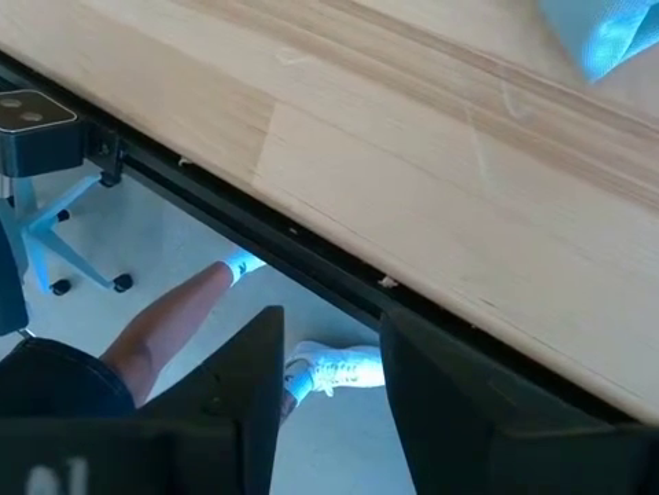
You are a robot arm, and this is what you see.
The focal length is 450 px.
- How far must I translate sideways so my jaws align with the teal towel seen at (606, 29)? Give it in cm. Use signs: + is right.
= +8.5
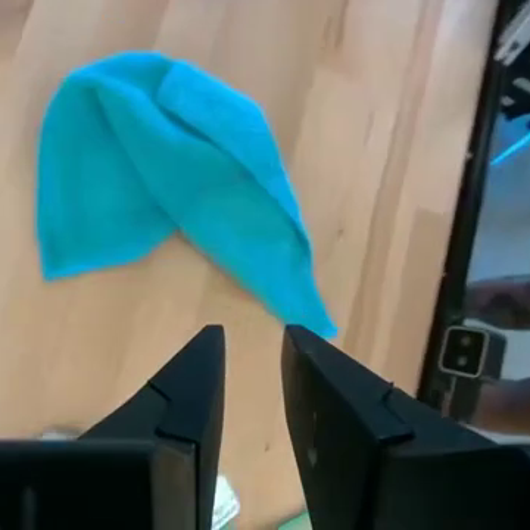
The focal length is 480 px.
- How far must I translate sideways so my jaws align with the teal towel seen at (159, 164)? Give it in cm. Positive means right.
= -5.1
